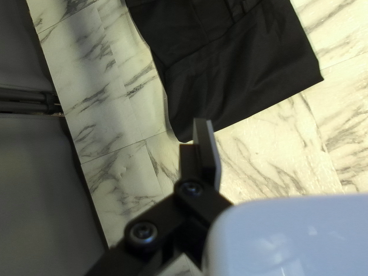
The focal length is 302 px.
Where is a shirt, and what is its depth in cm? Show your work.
Pixel: (245, 64)
Edge pixels: (153, 57), (291, 5)
Size in the image = sqrt((291 - 153)^2 + (57 - 5)^2) = 147 px
Real size: about 26.0 cm
Distance from the camera = focal length * real size / size in the image = 302 * 26.0 / 147 = 53.4 cm
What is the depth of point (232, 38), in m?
0.541
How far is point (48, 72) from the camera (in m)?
0.673
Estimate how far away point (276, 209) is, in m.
0.074
